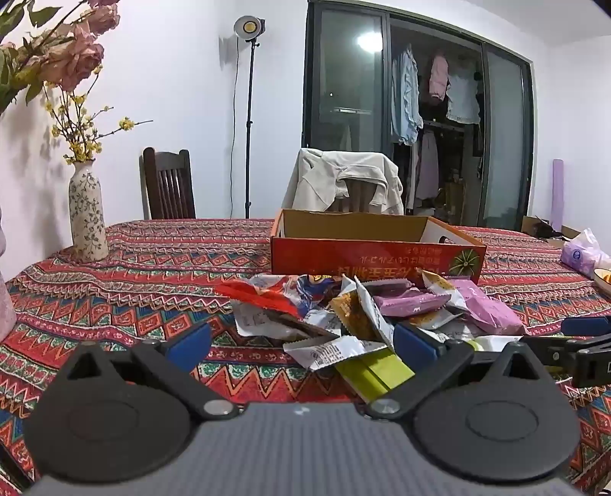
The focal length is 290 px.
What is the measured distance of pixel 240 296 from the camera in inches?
10.03

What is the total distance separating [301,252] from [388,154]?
1973mm

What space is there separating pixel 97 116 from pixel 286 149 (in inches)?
59.58

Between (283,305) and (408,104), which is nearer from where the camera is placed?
(283,305)

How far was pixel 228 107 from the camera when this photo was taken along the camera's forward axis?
1.63 metres

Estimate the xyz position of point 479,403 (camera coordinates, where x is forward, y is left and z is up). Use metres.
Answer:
(0.051, -0.042, -0.035)

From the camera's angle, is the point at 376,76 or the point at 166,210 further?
the point at 376,76

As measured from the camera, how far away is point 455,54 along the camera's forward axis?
2174mm

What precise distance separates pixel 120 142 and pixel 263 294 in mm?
760

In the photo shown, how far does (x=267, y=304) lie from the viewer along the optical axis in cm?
24.3

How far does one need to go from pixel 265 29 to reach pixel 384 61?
0.96 metres

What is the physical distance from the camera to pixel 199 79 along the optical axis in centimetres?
122.2

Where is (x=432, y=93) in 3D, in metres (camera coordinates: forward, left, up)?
(2.303, -1.285, 1.602)

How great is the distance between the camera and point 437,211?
3833 millimetres

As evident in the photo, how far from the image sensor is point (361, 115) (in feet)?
6.75

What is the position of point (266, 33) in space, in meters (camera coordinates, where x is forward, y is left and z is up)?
(1.616, 0.268, 1.610)

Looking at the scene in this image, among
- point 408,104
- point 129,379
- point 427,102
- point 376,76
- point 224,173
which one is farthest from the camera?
point 427,102

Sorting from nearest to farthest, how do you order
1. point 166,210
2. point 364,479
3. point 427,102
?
point 364,479, point 166,210, point 427,102

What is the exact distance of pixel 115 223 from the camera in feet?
2.31

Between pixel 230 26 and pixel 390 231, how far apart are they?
6.313 ft

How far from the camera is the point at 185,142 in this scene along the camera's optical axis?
116.3cm

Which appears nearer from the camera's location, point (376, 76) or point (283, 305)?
point (283, 305)

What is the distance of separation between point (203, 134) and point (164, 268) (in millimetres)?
1193
